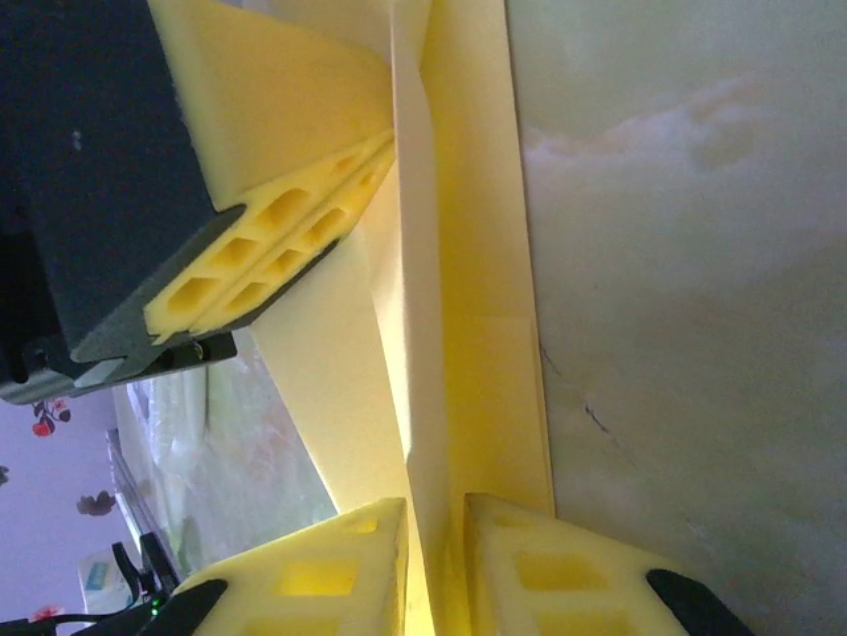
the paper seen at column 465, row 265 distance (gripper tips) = 0.046 m
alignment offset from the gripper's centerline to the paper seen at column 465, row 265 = 0.005 m right, 0.042 m up
